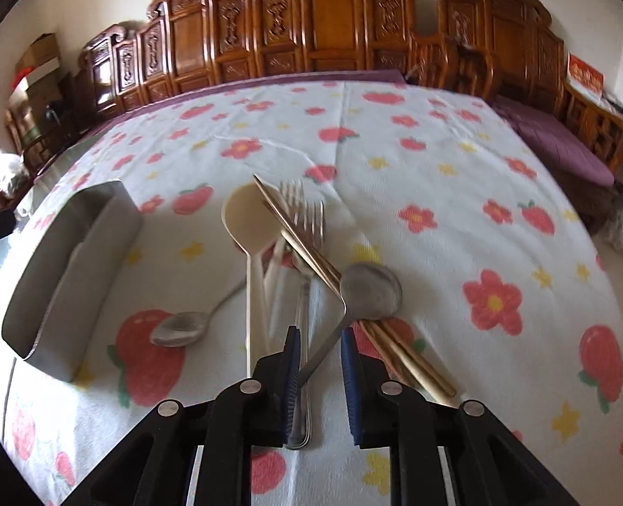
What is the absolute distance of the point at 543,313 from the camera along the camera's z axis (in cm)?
15.1

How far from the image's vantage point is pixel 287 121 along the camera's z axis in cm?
37.3

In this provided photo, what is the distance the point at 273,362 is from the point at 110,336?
17.9 centimetres

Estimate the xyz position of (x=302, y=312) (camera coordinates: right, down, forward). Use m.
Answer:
(-0.006, 0.040, 0.176)

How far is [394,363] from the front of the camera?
14.6 cm

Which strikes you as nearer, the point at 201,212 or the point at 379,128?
the point at 201,212

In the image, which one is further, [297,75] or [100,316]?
[297,75]

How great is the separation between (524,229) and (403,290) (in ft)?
0.518

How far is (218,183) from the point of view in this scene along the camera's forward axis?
28.3 cm

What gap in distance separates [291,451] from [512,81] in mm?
1451

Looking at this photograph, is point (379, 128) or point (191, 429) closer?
point (191, 429)

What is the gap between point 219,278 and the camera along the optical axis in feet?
0.658

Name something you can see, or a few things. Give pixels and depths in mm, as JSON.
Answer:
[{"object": "small steel spoon", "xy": [180, 328], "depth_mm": 173}, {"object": "large steel spoon", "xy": [370, 291], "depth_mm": 175}]

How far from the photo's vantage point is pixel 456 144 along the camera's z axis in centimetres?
30.8

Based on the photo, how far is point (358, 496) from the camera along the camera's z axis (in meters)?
0.099

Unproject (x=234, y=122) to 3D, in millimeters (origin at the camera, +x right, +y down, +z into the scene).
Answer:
(-129, -219, 400)

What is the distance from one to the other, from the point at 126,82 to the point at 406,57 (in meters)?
1.491

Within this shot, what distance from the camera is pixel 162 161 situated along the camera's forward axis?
0.347 m
